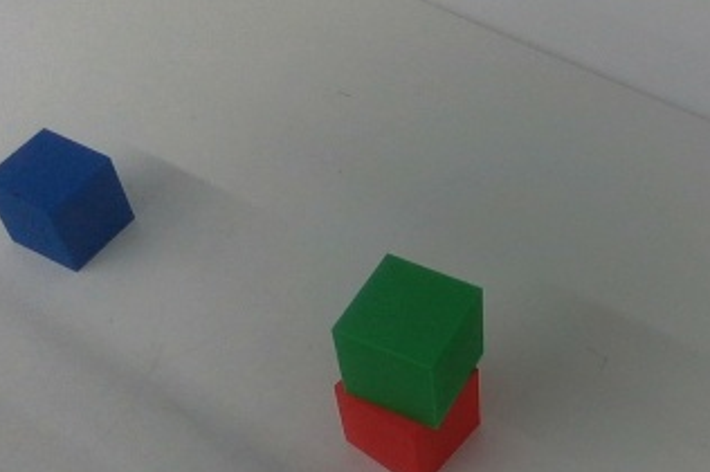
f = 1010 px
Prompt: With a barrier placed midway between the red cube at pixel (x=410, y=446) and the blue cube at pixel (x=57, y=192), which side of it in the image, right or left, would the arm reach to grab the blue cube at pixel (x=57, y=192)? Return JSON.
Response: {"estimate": "left"}

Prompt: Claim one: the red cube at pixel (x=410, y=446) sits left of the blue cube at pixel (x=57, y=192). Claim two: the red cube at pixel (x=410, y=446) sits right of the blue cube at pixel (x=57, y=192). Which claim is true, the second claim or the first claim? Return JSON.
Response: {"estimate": "the second claim"}

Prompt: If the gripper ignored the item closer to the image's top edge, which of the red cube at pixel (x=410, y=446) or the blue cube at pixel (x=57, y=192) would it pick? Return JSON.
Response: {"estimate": "the red cube"}

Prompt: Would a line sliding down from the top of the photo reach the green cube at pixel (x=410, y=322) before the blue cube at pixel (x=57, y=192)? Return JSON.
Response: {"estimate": "no"}

